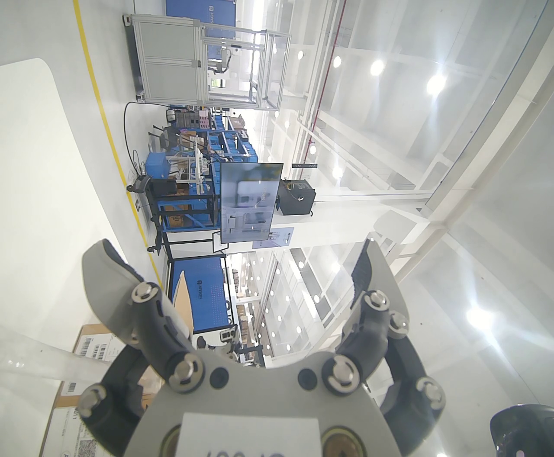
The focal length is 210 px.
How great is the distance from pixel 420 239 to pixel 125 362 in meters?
5.393

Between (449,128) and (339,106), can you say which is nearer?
(449,128)

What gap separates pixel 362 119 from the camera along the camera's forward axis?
412.3 centimetres

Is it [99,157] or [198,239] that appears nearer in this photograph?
[99,157]

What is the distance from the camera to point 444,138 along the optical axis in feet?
10.094

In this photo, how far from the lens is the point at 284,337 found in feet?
20.680

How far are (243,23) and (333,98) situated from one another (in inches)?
93.18

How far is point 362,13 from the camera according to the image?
3.510 metres

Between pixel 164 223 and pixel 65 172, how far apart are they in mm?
3357

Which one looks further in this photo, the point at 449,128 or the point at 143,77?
the point at 449,128

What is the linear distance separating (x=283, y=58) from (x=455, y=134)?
2.905 m

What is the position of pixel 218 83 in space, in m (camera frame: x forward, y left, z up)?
(3.896, 0.887, 2.869)

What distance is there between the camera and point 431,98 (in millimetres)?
3030

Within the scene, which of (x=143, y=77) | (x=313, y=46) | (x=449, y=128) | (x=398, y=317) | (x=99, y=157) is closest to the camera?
(x=398, y=317)

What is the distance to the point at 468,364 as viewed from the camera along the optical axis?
3299 mm

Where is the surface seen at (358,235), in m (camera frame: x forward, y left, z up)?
(4.692, -2.128, -0.073)

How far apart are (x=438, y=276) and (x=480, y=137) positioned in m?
2.571

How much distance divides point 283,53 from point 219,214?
106.81 inches

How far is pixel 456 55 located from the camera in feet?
8.443

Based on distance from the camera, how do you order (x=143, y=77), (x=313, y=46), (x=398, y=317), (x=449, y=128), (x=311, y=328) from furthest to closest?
1. (x=311, y=328)
2. (x=313, y=46)
3. (x=449, y=128)
4. (x=143, y=77)
5. (x=398, y=317)

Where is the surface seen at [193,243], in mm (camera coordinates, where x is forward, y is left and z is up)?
(4138, 1431, -220)

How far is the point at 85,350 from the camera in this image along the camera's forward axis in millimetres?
319

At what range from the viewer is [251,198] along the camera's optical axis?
2981mm
